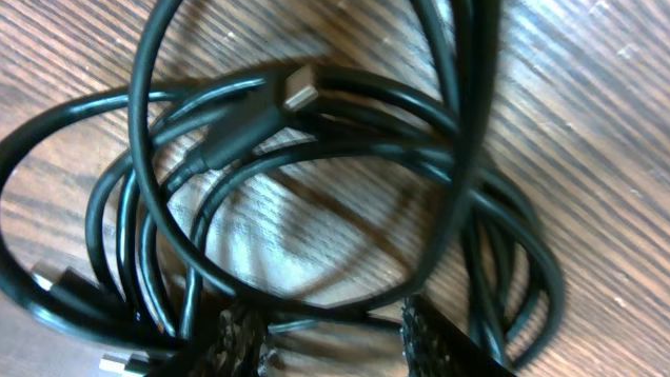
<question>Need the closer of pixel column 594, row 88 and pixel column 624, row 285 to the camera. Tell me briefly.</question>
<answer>Going with pixel column 594, row 88.</answer>
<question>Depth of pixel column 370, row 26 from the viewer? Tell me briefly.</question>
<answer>It's 8.3 cm away.</answer>
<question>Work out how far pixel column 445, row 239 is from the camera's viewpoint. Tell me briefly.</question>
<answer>Roughly 10.1 cm.</answer>
